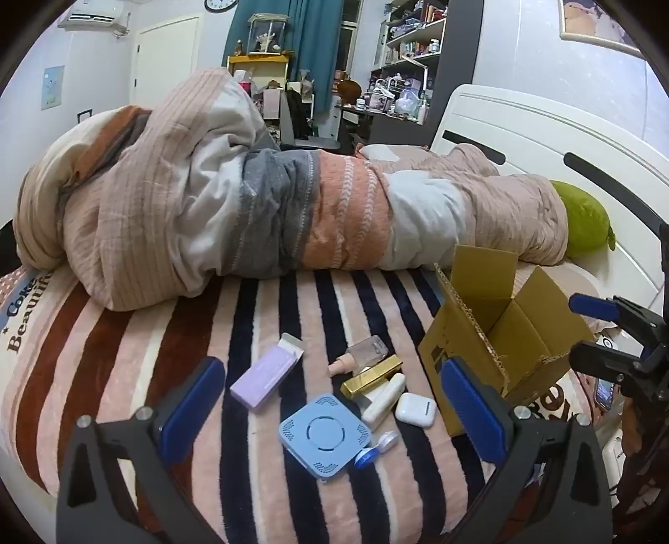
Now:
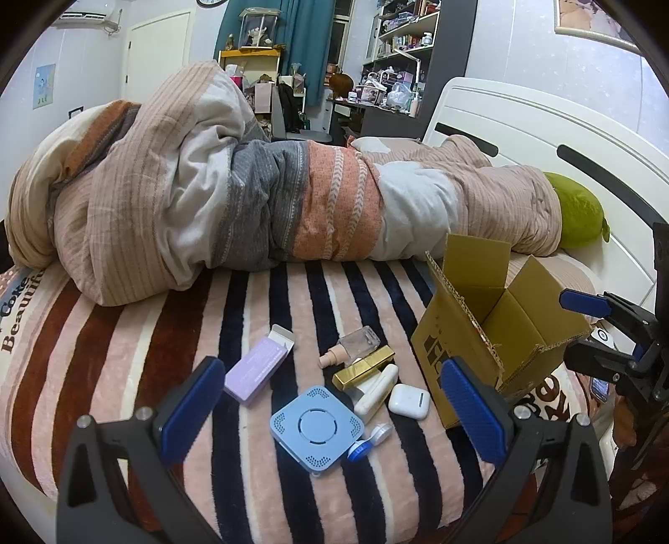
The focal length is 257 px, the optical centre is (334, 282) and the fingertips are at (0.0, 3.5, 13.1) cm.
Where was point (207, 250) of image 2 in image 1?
[218, 258]
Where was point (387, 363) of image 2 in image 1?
[395, 372]
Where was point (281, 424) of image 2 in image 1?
[290, 431]
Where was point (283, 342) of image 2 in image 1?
[293, 350]
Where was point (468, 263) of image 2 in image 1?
[476, 273]
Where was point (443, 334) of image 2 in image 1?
[450, 344]
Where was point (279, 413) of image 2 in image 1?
[288, 420]
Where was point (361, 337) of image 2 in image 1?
[369, 345]
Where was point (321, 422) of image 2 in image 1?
[329, 429]
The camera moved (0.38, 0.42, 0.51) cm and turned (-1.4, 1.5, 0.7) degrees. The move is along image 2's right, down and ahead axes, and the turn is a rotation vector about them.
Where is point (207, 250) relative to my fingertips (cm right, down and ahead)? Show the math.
Match in image 1: (218, 258)
Lens distortion: small
With the camera's turn undone = (218, 258) rotated by (1.4, -1.5, -0.7) degrees = (209, 253)
Disparity in y = 253 - 250 = 3 px, too small to triangulate
Depth: about 31.8 cm
Right of the camera: about -17.4 cm
Down from the camera: about -4.4 cm
Offset = (right, down, depth) - fingertips = (-17.4, -4.4, 31.8) - (0.0, 3.5, 13.1) = (-17.4, -7.9, 18.7) cm
Is that point where the fingertips would close? no
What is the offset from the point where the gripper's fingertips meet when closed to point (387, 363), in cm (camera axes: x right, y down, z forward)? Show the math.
Match in image 1: (395, 372)
Lens distortion: small
With the camera's turn undone = (395, 372) rotated by (1.4, -1.5, -0.7) degrees = (389, 364)
Disparity in x = 389 - 387 = 2 px, too small to triangulate
Depth: about 32.5 cm
Right of the camera: about 7.1 cm
Down from the camera: about 10.7 cm
Offset = (right, down, depth) - fingertips = (7.1, 10.7, 32.5) - (0.0, 3.5, 13.1) = (7.1, 7.2, 19.4) cm
Is that point where the fingertips would close? no
